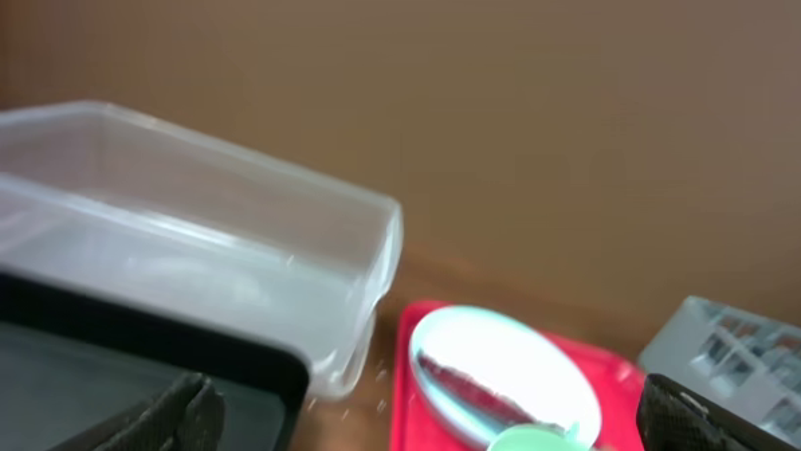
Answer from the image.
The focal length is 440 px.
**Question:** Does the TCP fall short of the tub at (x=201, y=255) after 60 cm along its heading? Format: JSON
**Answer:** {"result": false}

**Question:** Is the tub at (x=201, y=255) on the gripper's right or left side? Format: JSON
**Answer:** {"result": "left"}

